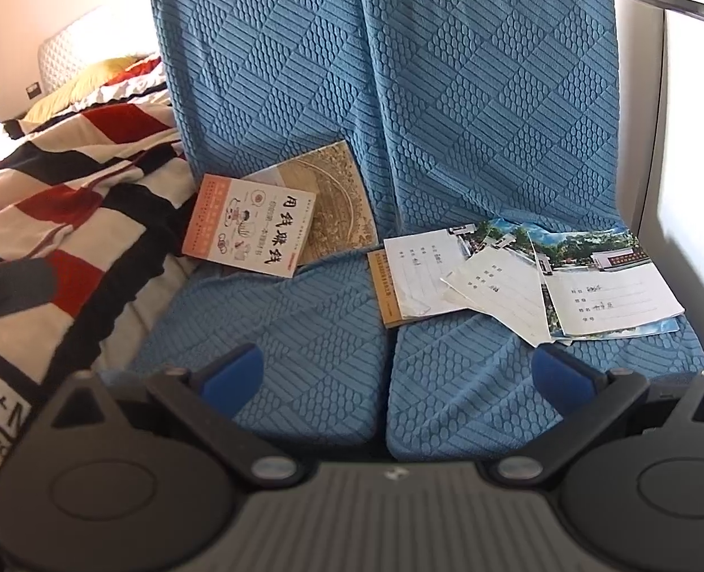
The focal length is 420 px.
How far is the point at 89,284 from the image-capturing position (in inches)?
20.02

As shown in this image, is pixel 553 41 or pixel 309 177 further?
pixel 309 177

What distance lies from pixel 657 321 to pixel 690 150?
0.906 ft

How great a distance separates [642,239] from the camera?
643mm

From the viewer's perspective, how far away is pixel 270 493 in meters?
0.053

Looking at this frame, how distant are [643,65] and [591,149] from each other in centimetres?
18.0

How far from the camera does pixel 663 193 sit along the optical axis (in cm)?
54.2

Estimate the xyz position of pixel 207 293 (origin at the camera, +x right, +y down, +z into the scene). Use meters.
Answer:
(-0.231, 0.015, 0.647)

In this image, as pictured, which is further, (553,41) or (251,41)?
(251,41)

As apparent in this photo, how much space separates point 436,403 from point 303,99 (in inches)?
18.12

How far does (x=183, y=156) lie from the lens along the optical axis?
0.730 meters

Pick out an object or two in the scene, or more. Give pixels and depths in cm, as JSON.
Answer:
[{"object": "orange-edged booklet", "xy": [380, 286], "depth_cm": 56.8}, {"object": "photo-cover notebook", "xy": [611, 282], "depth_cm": 46.1}, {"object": "blue two-seat sofa", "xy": [290, 349], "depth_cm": 51.8}, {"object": "gold-patterned book", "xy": [337, 191], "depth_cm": 63.9}, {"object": "orange spine strip", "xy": [207, 217], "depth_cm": 67.7}, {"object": "tilted white notebook", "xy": [504, 286], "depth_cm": 51.2}]

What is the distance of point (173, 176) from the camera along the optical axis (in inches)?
27.59

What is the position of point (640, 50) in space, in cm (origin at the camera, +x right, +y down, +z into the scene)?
(43.9, -36.1, 46.0)

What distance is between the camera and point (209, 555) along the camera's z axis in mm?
41

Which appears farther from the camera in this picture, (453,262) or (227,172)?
(227,172)

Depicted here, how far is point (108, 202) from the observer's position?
605mm

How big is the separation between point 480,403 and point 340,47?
1.610 feet
